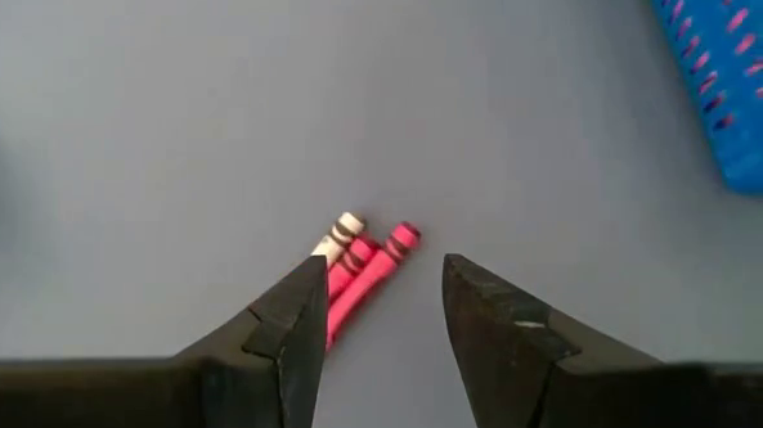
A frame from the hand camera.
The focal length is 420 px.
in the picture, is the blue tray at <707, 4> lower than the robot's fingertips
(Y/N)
N
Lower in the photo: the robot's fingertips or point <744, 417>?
point <744, 417>
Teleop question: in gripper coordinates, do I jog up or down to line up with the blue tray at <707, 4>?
up
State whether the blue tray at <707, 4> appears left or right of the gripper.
right
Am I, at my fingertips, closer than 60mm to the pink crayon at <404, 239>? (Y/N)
Y
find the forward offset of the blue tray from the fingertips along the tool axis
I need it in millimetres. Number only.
42
